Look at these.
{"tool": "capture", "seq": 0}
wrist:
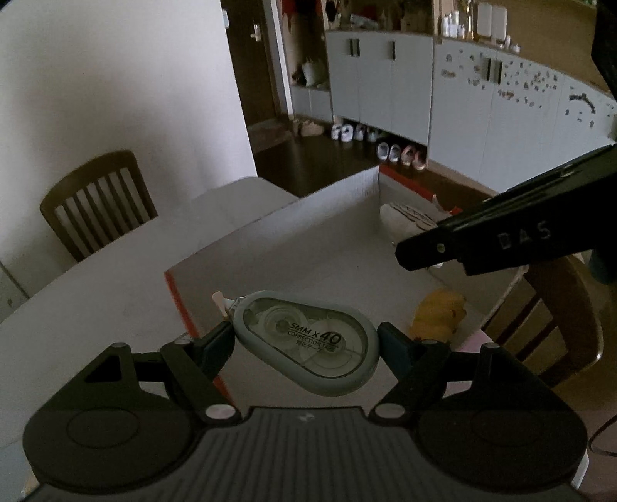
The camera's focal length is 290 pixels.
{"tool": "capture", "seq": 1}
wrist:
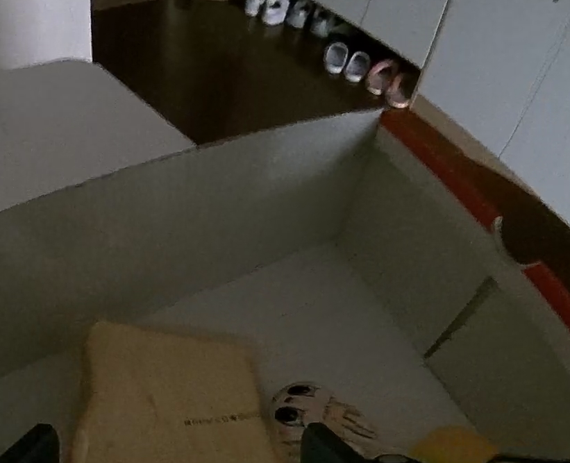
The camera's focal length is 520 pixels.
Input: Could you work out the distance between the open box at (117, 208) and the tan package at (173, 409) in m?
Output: 0.086
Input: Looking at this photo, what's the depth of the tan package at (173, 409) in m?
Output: 0.180
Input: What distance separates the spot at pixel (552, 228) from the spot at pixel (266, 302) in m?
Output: 0.254
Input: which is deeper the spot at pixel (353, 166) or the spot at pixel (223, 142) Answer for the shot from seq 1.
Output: spot at pixel (353, 166)
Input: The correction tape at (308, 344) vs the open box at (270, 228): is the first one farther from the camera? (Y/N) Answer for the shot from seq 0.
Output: N
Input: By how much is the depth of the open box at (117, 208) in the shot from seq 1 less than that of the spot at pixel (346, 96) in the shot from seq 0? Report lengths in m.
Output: 1.890
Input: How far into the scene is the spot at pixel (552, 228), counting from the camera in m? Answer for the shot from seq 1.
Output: 0.386
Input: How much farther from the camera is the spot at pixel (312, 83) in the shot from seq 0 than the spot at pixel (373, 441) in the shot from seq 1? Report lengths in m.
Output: 2.171
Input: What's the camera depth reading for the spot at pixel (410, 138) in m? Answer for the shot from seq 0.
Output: 1.862
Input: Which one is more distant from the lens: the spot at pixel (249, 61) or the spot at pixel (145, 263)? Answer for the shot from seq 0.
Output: spot at pixel (249, 61)
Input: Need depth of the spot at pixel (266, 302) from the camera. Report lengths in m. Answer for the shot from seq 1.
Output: 0.294
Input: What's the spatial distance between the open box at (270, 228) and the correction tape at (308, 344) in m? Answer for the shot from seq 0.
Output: 0.198
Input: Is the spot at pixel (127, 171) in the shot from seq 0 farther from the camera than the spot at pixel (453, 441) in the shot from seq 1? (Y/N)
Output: Y
